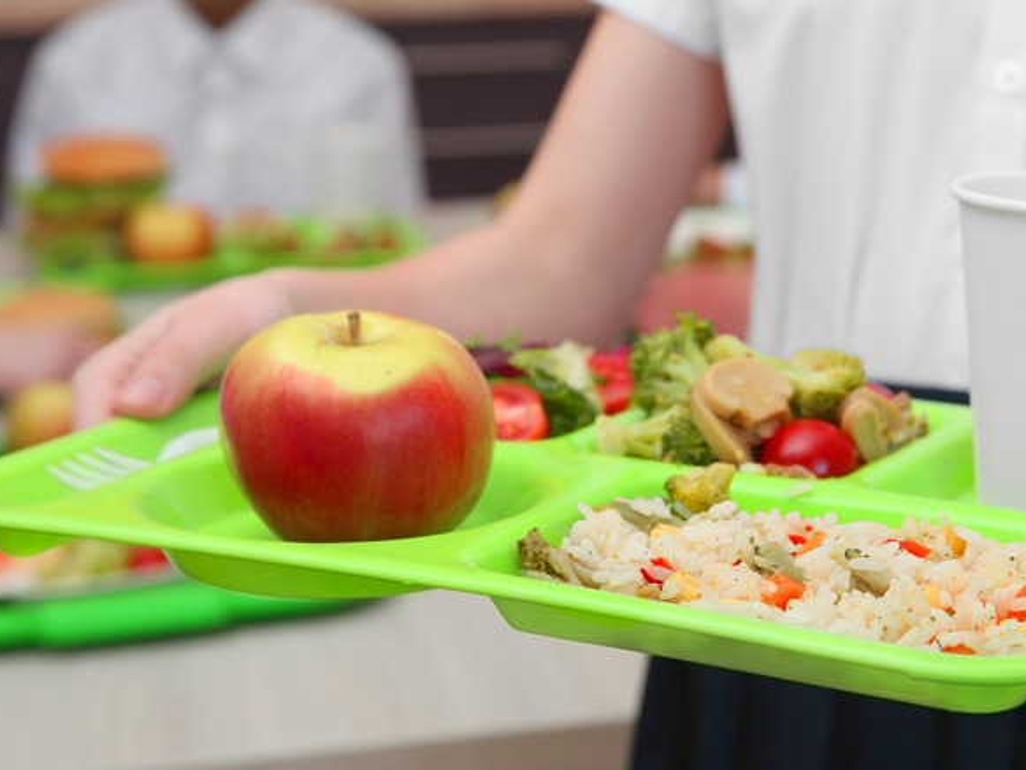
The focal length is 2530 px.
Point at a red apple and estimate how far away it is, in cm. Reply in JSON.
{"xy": [357, 426], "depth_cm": 74.9}
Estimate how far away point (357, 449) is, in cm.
74.9
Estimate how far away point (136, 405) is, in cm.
83.4
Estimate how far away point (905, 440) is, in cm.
82.2
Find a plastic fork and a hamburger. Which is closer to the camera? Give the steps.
Plastic fork: pixel (122, 463), depth ≈ 81.6 cm
Hamburger: pixel (90, 192), depth ≈ 177.7 cm
Depths: 81.6 < 177.7
Closer: plastic fork
